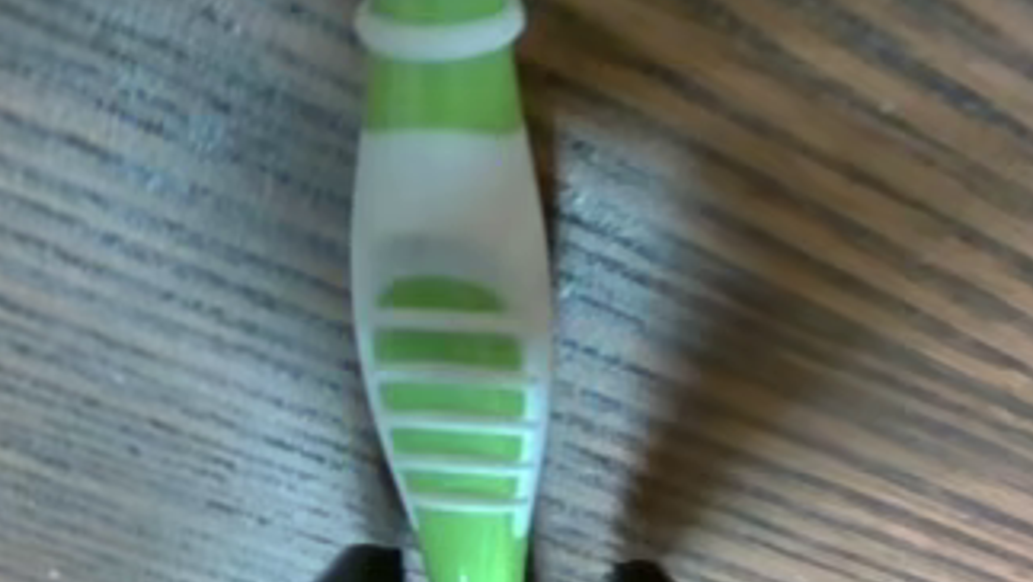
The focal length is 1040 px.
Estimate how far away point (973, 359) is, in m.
0.080
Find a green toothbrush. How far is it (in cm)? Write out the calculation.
Position in the image: (449, 231)
Edge pixels: (352, 238), (537, 223)
Span in the image = √((537 - 352)² + (238 - 223)²) = 186 px
Actual span ≈ 1.2 cm
Depth = focal length · actual span / span in the image = 1040 · 1.2 / 186 = 6.7 cm
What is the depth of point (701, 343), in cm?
8.1
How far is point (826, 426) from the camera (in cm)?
8.6
